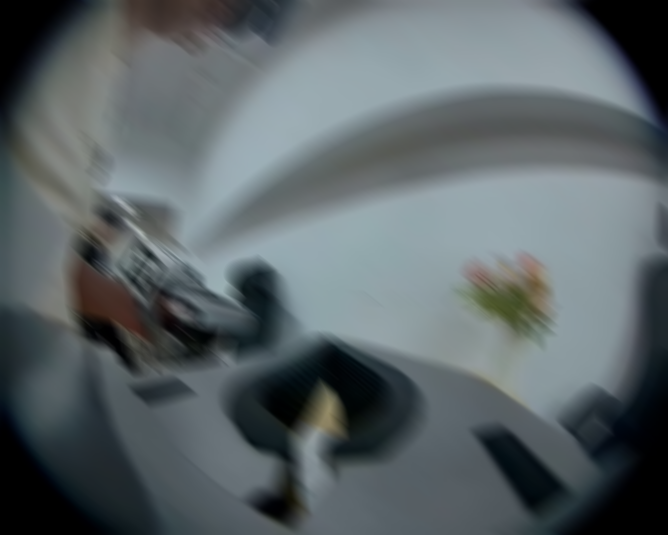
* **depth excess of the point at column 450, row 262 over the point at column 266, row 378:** 33.3 centimeters
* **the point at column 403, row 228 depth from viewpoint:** 46.1 centimeters
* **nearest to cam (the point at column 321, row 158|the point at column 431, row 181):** The point at column 431, row 181
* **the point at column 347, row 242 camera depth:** 57.0 centimeters
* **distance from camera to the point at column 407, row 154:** 43.3 centimeters
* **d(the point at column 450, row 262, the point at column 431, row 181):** 25.1 centimeters
